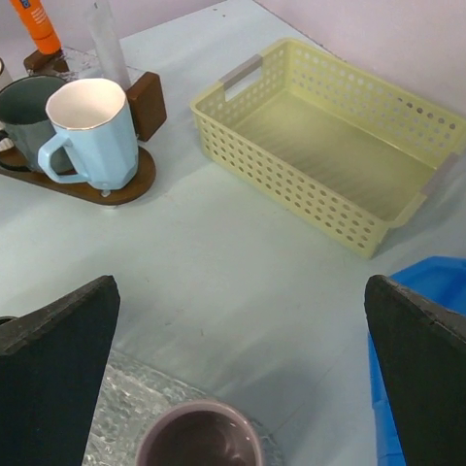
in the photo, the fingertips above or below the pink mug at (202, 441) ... Above.
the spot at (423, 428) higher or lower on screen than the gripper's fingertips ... Lower.
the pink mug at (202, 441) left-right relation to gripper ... Left.
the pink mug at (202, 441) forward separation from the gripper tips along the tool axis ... 0.9 centimetres.
